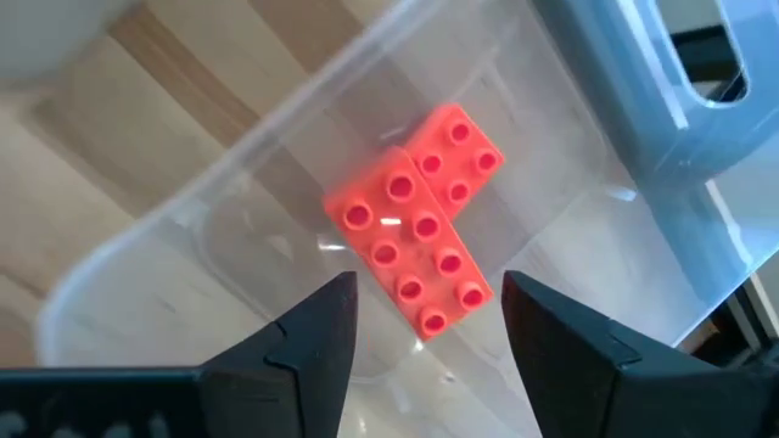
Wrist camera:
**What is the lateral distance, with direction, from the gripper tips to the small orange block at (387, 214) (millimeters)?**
14 left

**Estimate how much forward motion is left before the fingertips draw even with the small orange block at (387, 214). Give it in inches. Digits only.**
1.0

